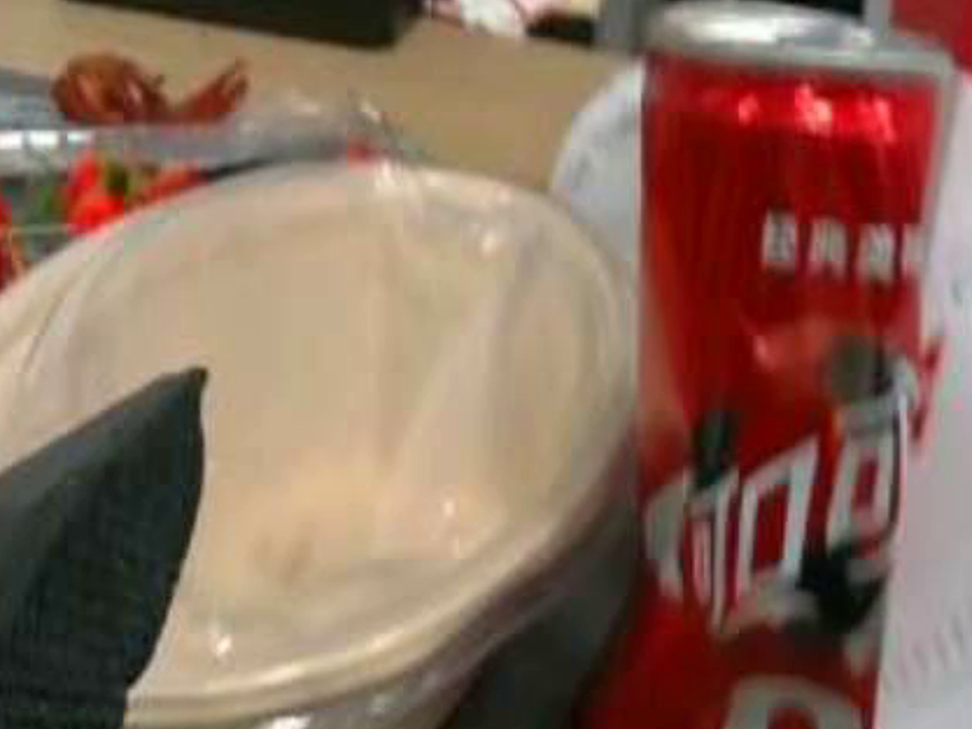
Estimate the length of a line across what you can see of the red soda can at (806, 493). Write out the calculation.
Physical span ≈ 4.7 cm
Opposite edges: (641, 476), (900, 503)
Span in pixels = √((900 - 641)² + (503 - 476)²) = 260 px
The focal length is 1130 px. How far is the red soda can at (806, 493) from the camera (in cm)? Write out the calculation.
Depth = focal length · physical span / span in pixels = 1130 · 4.7 / 260 = 20.4 cm
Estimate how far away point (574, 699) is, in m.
0.287
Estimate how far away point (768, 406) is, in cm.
19.1
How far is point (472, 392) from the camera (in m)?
0.296
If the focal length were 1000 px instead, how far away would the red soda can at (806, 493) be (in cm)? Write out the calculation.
Depth = focal length · physical span / span in pixels = 1000 · 4.7 / 260 = 18.1 cm
